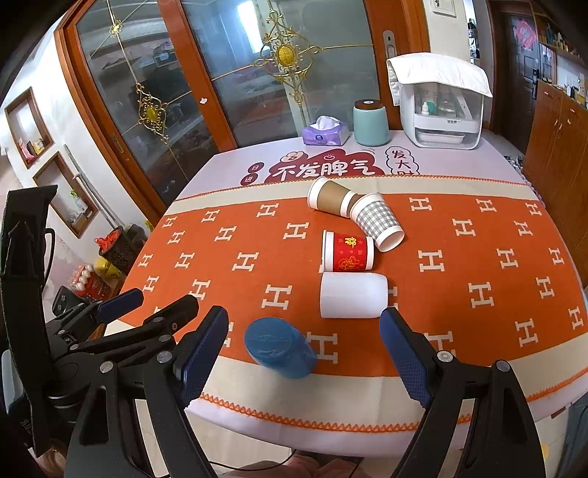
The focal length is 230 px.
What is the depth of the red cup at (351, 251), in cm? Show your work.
Real size ~ 8.0 cm
Edges: (322, 250), (374, 252)
Apparent size = sqrt((374 - 322)**2 + (252 - 250)**2) = 52 px
Depth = focal length * real size / apparent size = 230 * 8.0 / 52 = 35.4 cm
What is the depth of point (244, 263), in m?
0.441
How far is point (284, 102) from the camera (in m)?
0.725
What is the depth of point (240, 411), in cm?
26.6
